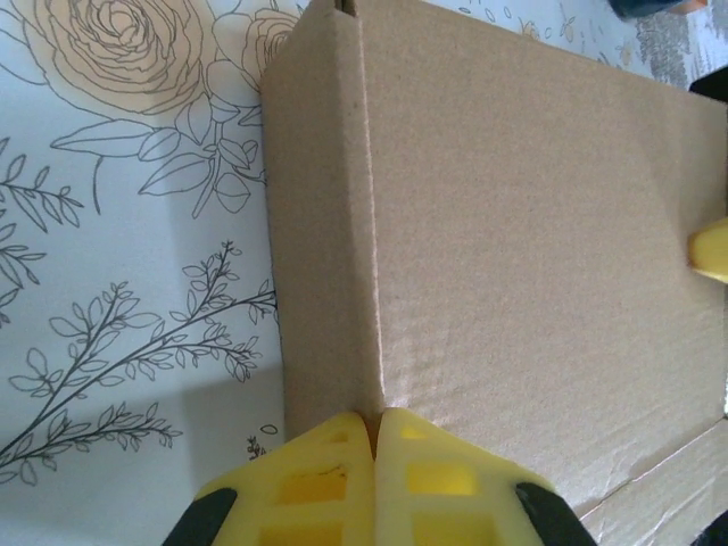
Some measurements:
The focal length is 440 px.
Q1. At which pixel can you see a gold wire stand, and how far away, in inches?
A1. Gold wire stand not visible

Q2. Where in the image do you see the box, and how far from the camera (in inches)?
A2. (512, 251), 4.7 in

